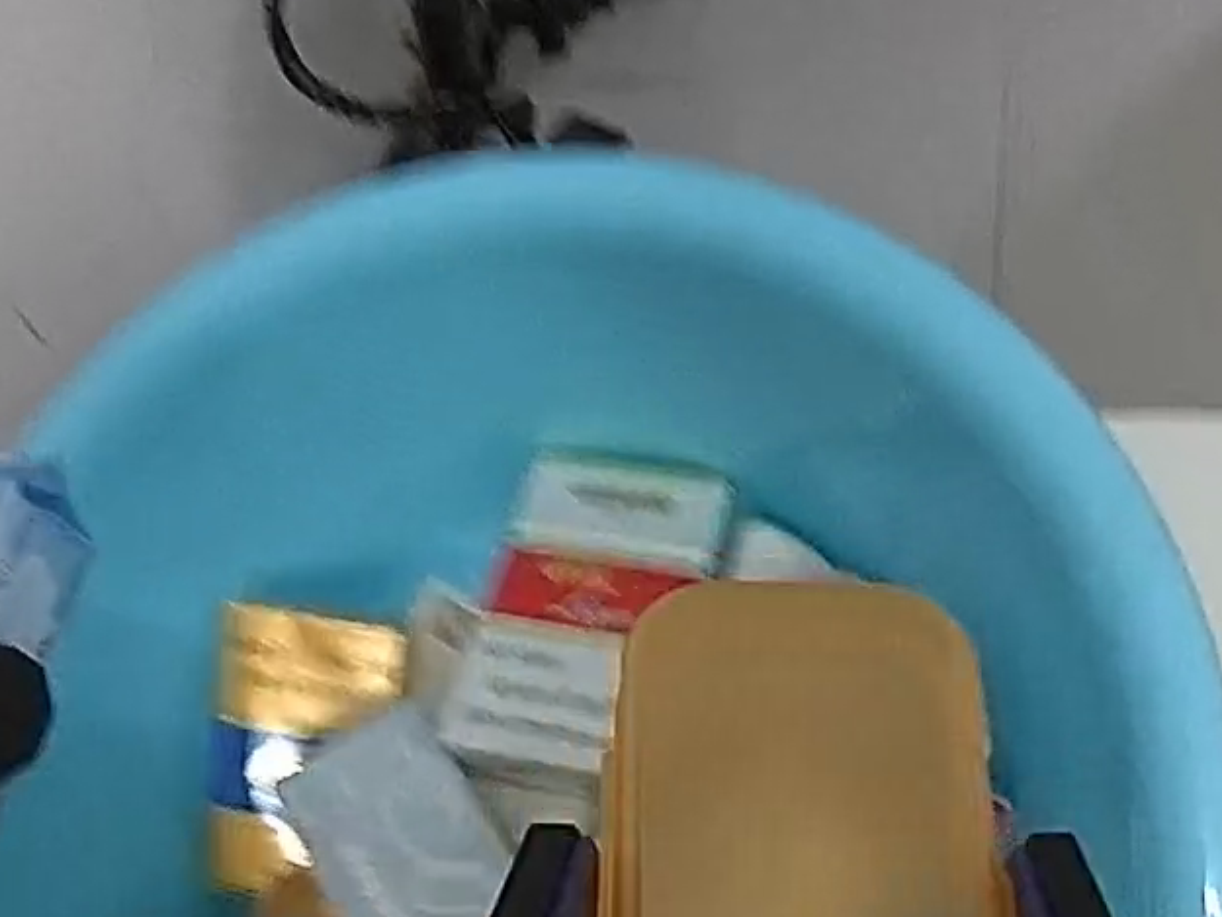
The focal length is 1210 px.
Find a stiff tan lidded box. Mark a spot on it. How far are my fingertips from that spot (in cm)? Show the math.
Where the fingertips would meet: at (797, 885), depth ≈ 12.9 cm
Stiff tan lidded box: at (802, 843), depth ≈ 11.6 cm
Ahead = object depth − fingertip depth = 11.6 − 12.9 = -1.3 cm
Right of the fingertips ≈ 0.0 cm
Down from the fingertips ≈ -0.8 cm
Distance = √(ahead² + right² + down²) = √((-1.3)² + 0.0² + (-0.8)²) = 1.5 cm
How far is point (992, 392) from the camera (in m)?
0.226
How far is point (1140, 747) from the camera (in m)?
0.202
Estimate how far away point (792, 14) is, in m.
1.567
